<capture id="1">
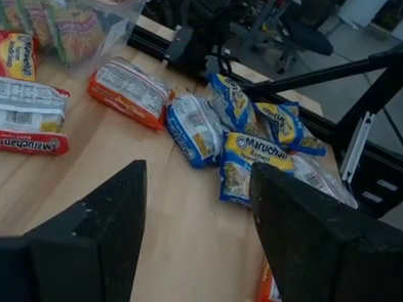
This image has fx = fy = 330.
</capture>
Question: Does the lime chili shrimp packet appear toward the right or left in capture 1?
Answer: left

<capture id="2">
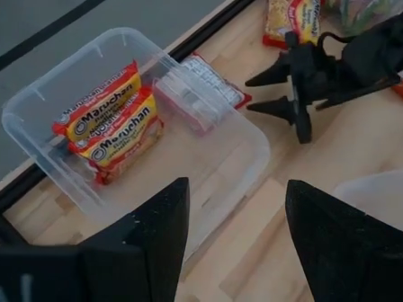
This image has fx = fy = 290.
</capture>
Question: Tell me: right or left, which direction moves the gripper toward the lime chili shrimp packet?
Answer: left

